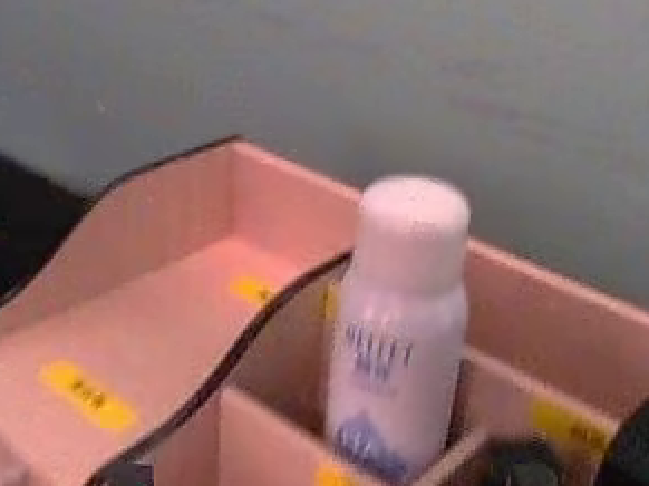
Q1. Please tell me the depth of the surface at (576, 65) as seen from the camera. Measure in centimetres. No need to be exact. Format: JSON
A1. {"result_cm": 40}

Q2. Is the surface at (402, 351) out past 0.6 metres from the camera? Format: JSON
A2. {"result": false}

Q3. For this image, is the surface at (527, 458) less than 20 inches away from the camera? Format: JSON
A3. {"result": true}

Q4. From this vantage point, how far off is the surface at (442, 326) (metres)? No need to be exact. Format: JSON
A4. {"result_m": 0.28}

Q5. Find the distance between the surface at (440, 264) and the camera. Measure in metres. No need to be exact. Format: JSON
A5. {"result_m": 0.27}

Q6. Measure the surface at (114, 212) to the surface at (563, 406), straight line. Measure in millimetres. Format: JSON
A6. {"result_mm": 215}

